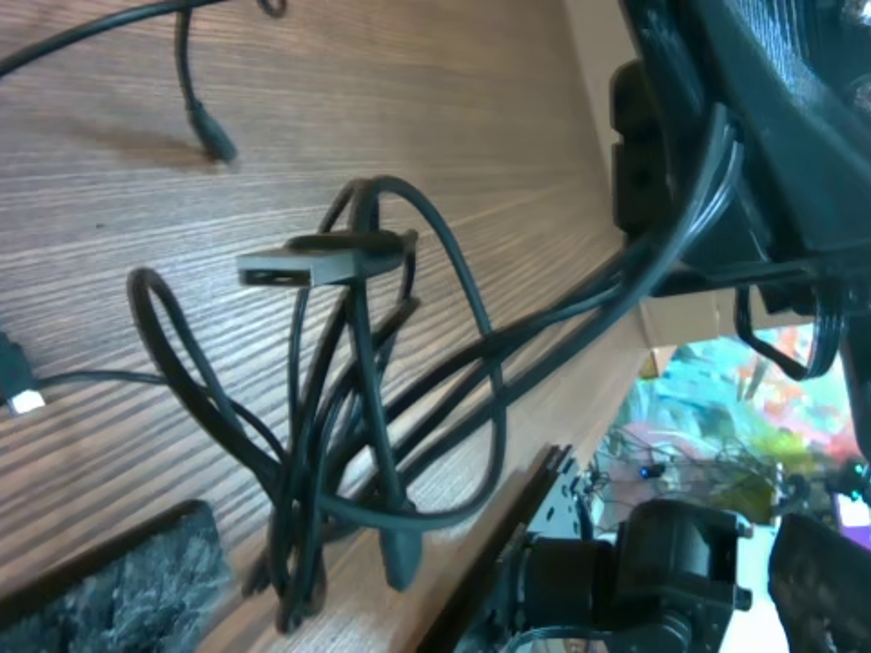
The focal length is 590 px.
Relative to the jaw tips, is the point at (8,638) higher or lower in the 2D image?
In the 2D image, the point at (8,638) appears lower than the jaw tips.
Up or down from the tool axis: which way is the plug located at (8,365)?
The gripper should go down.
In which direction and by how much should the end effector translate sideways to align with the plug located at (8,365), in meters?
Around 0.165 m left.
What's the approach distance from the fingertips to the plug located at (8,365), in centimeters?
Looks like 9.8 cm.
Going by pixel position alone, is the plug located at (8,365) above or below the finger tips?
In the photo, the plug located at (8,365) is above the finger tips.
